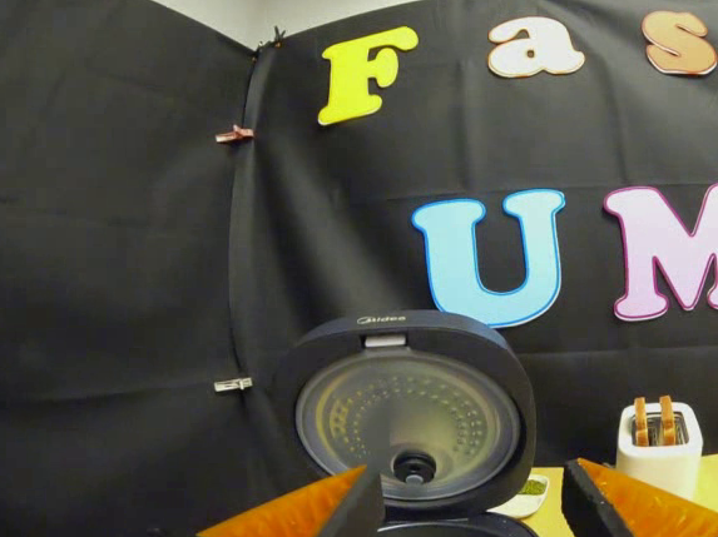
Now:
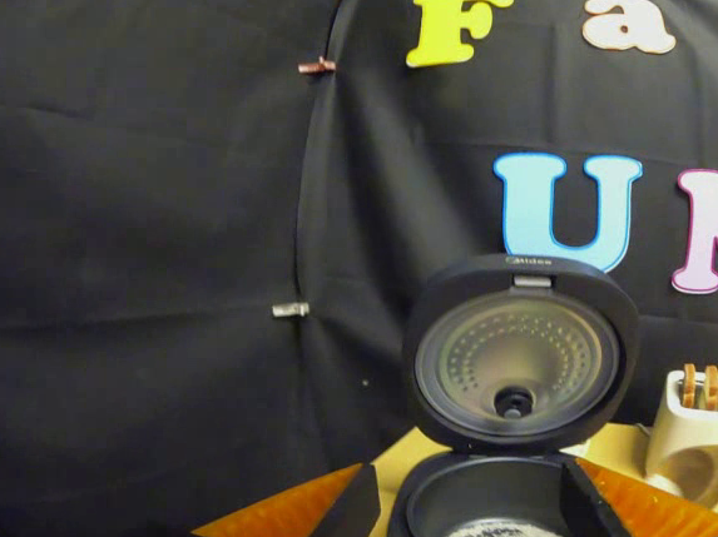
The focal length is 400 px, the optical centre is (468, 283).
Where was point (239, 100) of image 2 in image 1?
[160, 175]
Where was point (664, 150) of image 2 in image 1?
[586, 174]
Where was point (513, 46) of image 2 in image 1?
[421, 90]
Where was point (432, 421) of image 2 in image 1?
hidden
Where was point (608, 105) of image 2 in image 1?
[522, 137]
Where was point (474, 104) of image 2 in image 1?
[387, 156]
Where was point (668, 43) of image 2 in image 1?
[577, 60]
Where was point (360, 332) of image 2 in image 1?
hidden
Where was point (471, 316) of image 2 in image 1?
[338, 383]
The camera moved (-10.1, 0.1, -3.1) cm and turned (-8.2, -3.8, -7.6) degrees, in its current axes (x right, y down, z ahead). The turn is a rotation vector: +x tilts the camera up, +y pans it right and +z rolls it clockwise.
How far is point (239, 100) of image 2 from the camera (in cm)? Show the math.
Match in image 1: (160, 175)
Lens distortion: too large to triangulate
Depth ≈ 73.4 cm
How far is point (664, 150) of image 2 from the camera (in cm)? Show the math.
Match in image 1: (586, 174)
Lens distortion: too large to triangulate
Depth ≈ 78.8 cm
